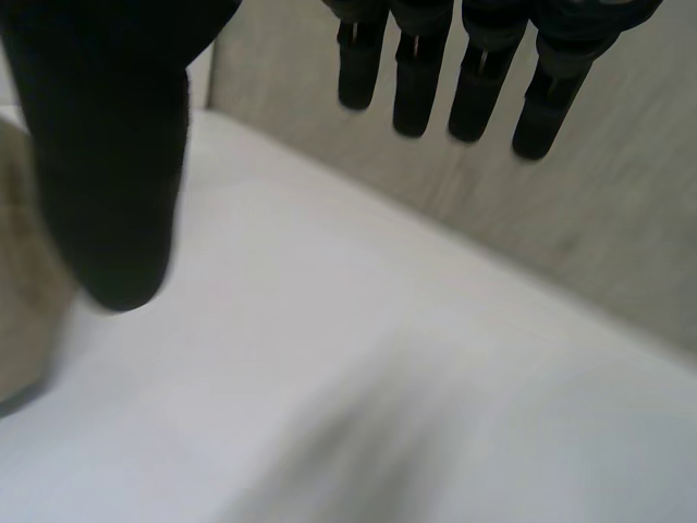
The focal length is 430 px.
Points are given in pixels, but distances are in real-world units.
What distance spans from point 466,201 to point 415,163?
107 mm

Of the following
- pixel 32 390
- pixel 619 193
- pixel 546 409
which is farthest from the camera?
pixel 619 193

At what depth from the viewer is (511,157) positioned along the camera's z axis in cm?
63.8

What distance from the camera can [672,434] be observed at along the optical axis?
0.431m

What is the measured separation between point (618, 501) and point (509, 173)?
17.52 inches

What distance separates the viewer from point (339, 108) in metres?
0.779

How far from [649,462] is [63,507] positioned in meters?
0.470

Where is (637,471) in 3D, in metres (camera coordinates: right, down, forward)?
(0.260, 0.189, 0.377)

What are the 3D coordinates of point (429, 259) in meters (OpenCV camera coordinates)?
(0.120, 0.003, 0.606)

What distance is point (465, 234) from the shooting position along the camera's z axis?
0.709 metres

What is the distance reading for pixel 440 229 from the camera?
720 mm

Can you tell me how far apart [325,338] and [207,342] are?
10.9cm

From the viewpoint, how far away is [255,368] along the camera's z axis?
368 mm

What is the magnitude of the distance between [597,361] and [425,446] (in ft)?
0.955

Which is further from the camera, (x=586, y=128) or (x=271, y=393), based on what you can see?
(x=586, y=128)

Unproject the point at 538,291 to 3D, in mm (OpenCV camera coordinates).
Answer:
(283, 49, 624)

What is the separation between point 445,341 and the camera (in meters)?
0.463

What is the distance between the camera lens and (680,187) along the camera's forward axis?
0.536 m

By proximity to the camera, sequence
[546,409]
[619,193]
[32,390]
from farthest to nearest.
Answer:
[619,193], [546,409], [32,390]

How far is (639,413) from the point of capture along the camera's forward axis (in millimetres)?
448

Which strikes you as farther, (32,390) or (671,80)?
(671,80)

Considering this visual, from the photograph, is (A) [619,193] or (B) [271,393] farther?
(A) [619,193]

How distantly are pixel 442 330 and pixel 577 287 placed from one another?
0.288 m
